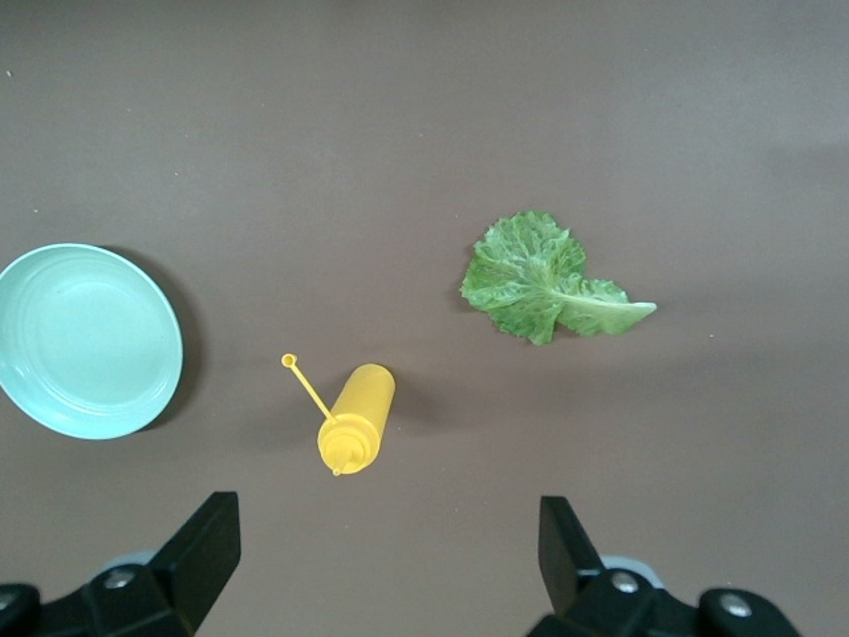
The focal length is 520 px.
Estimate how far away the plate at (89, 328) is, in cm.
53.6
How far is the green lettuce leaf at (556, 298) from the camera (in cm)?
49.5
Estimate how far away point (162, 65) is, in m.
0.473
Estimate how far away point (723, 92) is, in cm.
46.2
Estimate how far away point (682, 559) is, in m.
0.557
